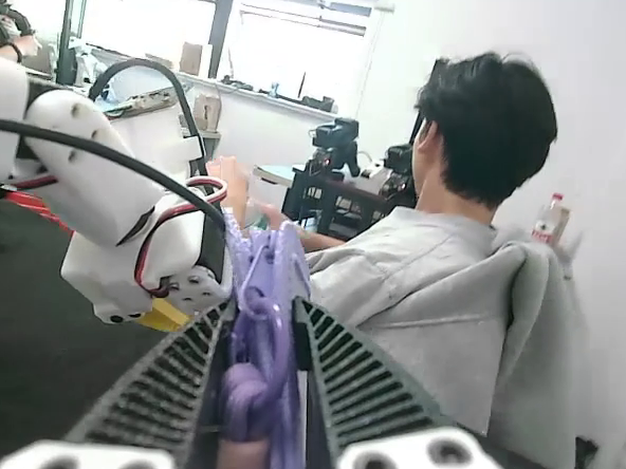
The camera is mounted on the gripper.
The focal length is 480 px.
Q1. Depth-wise, which is further back, the point at column 169, row 397 or the ledge at column 257, row 96? Tell me briefly.
A1. That would be the ledge at column 257, row 96.

Q2. Is the point at column 606, row 221 less than 3 metres away from where the picture was taken? (Y/N)
A2. Y

Q3. camera to the point at column 357, row 35 distance pls
In meters, please. Round it. Tell me briefly.
A3. About 2.9 metres from the camera.

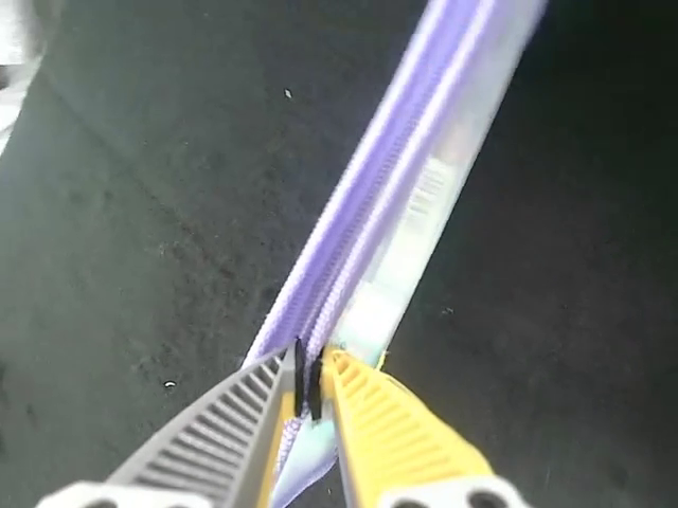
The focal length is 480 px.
Q4. Depth-wise, which is further back, the point at column 388, row 483 or the point at column 73, row 180? Tell me briefly.
A4. That would be the point at column 73, row 180.

Q5. Is the point at column 212, row 414 less than 0.2 metres away from where the picture was taken? (Y/N)
A5. Y

Q6. camera to the point at column 355, row 412 distance pls
In meters, please. Round it. Tell me briefly.
A6. About 0.1 metres from the camera.

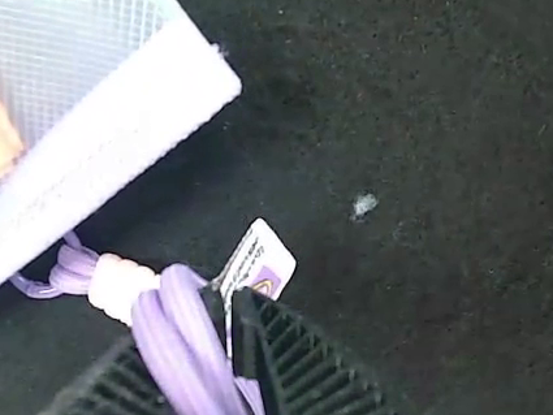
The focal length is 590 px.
Q7. Depth-wise, which is further back, the point at column 518, row 413 or the point at column 433, row 190? Tell me briefly.
A7. That would be the point at column 518, row 413.

Q8. Is the point at column 332, row 113 less than 0.2 metres away from where the picture was taken? (Y/N)
A8. Y

Q9. camera to the point at column 109, row 315 distance pls
In meters, please. Round it. Tell me briefly.
A9. About 0.2 metres from the camera.

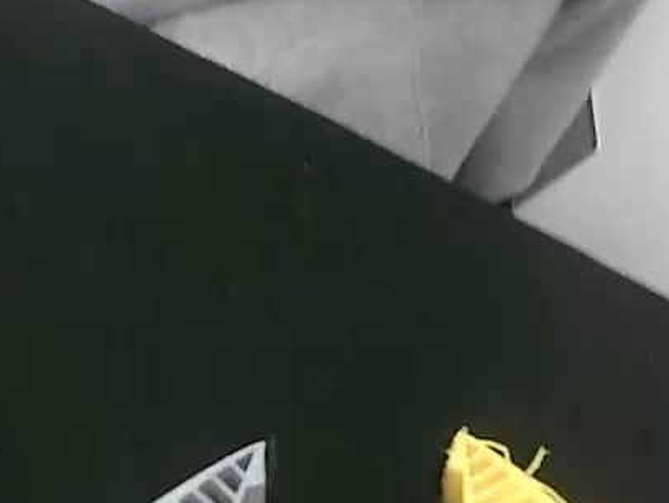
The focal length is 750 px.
Q10. Depth-wise, which is further back, the point at column 33, row 308 or the point at column 360, row 367? Tell me briefly.
A10. That would be the point at column 360, row 367.

Q11. Is the point at column 234, row 253 less than 0.1 metres away from where the picture was taken? (Y/N)
A11. N

Q12. camera to the point at column 257, row 355 distance pls
In meters, please. Round it. Tell me briefly.
A12. About 0.3 metres from the camera.

